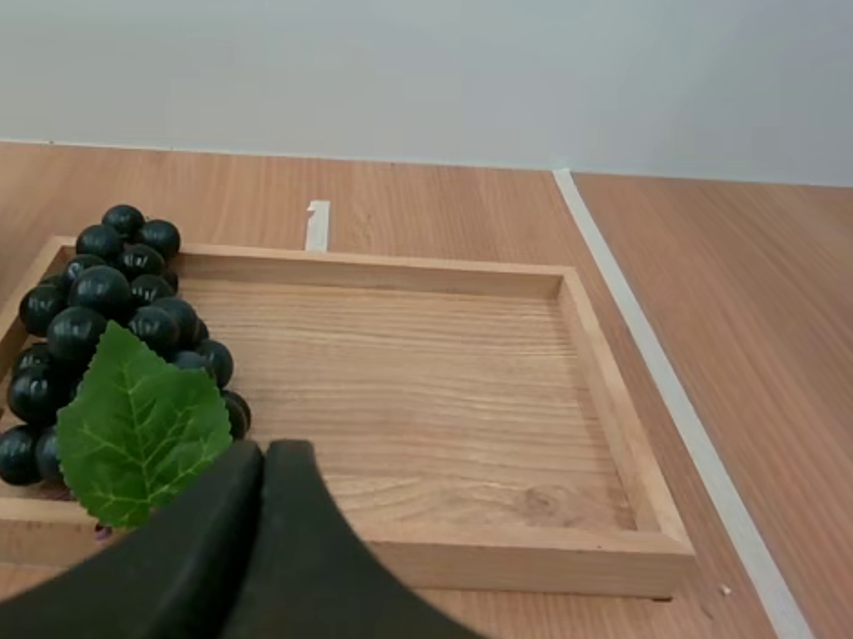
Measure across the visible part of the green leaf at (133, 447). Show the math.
Real size ≈ 5.0 cm
Opposite edges: (95, 516), (178, 369)
Size in the image = √((178 - 95)² + (516 - 369)²) = 169 px
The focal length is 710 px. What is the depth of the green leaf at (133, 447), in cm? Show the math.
Depth = focal length × real size / size in the image = 710 × 5.0 / 169 = 21.0 cm
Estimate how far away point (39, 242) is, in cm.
38.6
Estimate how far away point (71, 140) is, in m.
0.483
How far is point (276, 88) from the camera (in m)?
0.459
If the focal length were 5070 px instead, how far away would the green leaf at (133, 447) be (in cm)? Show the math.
Depth = focal length × real size / size in the image = 5070 × 5.0 / 169 = 150.0 cm
